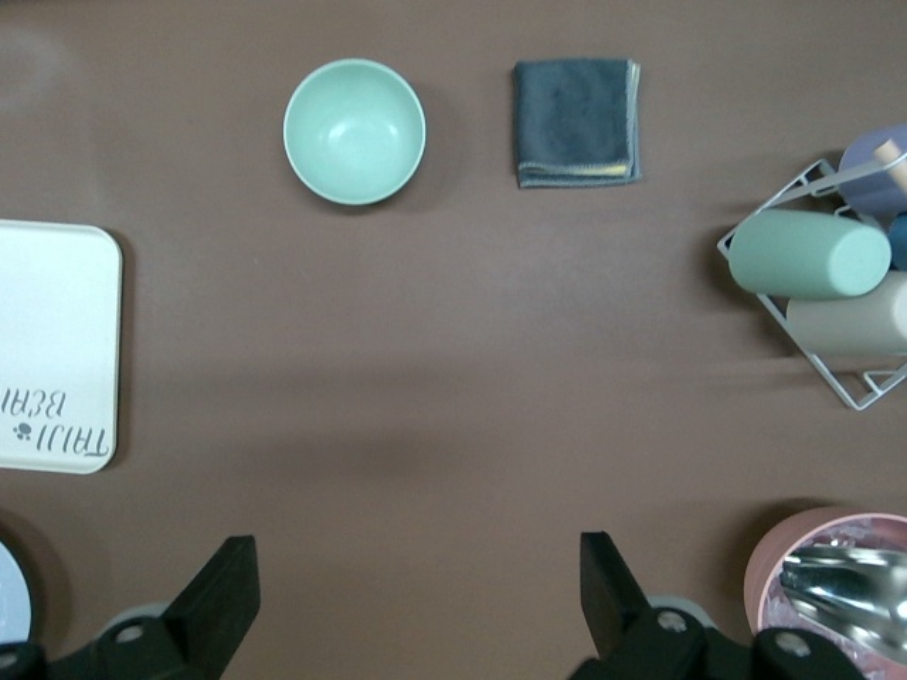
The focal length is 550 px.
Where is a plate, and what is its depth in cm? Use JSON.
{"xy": [61, 269], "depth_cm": 58.3}
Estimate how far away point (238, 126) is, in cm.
57.2
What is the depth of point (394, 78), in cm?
52.1
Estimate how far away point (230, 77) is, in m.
0.569
